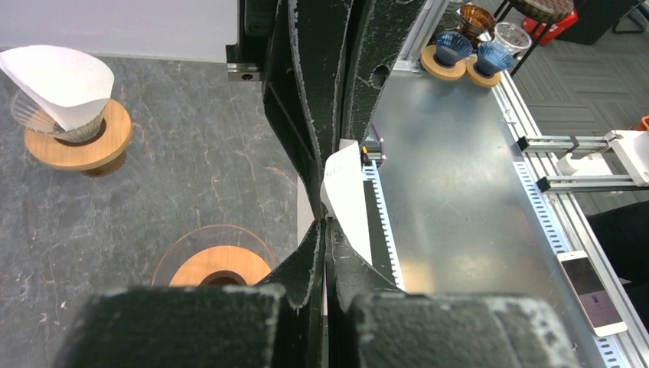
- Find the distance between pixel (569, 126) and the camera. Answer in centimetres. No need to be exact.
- 218 centimetres
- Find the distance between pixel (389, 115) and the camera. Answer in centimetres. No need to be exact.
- 76 centimetres
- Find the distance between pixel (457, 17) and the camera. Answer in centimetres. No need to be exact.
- 88 centimetres
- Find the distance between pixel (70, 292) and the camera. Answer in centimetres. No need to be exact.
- 47 centimetres
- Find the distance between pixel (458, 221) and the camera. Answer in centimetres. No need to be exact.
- 65 centimetres
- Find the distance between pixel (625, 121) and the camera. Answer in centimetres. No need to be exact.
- 233 centimetres
